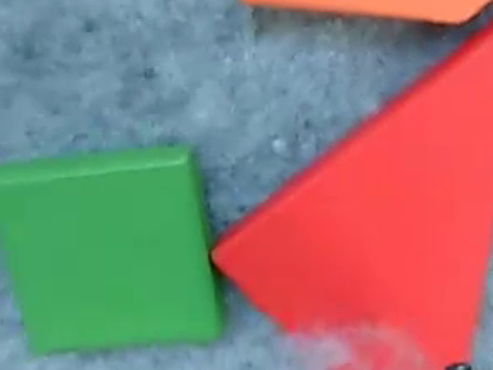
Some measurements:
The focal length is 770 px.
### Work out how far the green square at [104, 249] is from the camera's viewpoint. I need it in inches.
The green square at [104, 249] sits about 5.2 in away.

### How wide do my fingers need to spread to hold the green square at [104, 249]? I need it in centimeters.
roughly 3.6 cm

